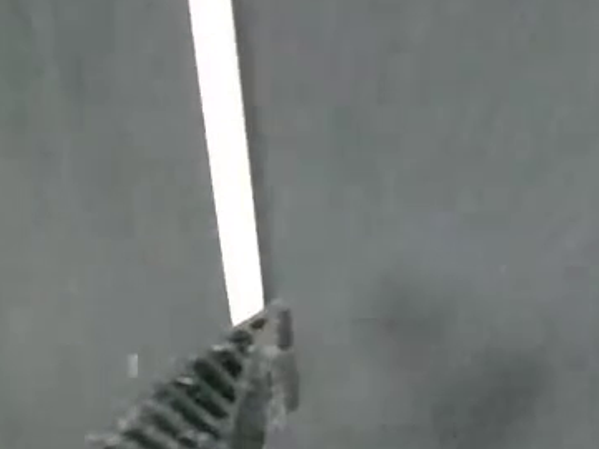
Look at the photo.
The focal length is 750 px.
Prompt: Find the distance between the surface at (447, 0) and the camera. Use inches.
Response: 5.2 inches

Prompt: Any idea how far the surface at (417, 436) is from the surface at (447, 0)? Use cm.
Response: 10.1 centimeters

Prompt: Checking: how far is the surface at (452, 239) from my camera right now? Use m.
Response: 0.155 meters

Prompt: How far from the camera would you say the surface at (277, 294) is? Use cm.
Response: 16.2 centimeters

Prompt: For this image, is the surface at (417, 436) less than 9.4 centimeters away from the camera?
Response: no

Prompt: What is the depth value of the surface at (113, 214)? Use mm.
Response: 170 millimeters

